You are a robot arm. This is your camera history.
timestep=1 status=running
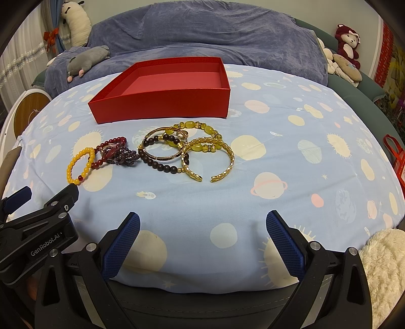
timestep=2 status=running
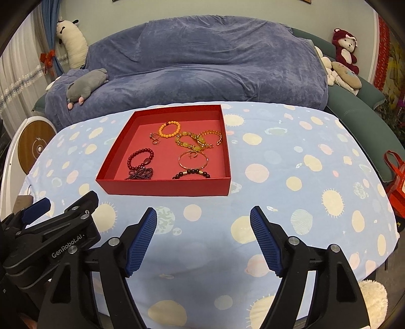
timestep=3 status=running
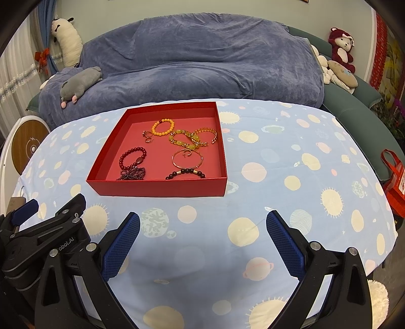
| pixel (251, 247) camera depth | 197 mm |
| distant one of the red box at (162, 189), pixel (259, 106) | pixel (259, 106) |
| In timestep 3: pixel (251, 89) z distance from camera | 824 mm |
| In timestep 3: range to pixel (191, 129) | 371 mm |
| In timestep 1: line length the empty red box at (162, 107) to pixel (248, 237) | 209 mm |
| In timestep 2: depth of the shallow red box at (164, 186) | 245 mm |
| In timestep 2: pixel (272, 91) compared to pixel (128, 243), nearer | pixel (128, 243) |
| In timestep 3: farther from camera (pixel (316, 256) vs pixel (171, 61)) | pixel (171, 61) |
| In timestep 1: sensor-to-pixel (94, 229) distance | 128 mm |
